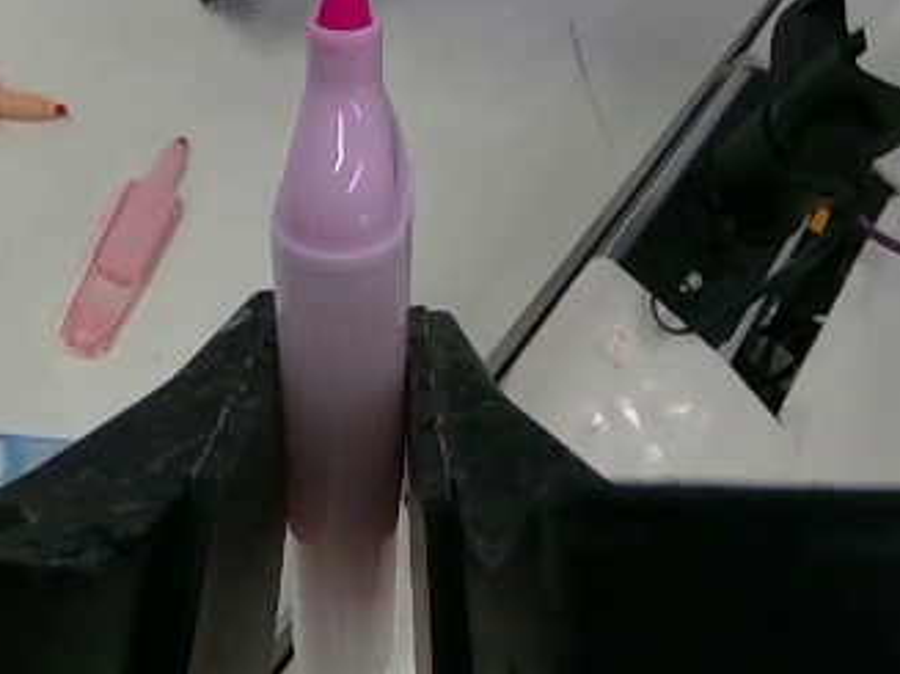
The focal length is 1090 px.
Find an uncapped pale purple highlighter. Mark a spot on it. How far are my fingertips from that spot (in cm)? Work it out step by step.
Where the fingertips would meet: at (349, 323), depth ~ 14.9 cm
Uncapped pale purple highlighter: at (345, 224), depth ~ 10.6 cm
Forward = object depth - fingertip depth = 10.6 - 14.9 = -4.3 cm
Right of the fingertips ~ 0.1 cm
Down from the fingertips ~ -1.4 cm
Total distance = sqrt(forward**2 + right**2 + down**2) = sqrt((-4.3)**2 + 0.1**2 + (-1.4)**2) = 4.5 cm
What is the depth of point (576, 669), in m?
0.032
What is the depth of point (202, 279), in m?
0.485
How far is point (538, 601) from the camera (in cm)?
3.3
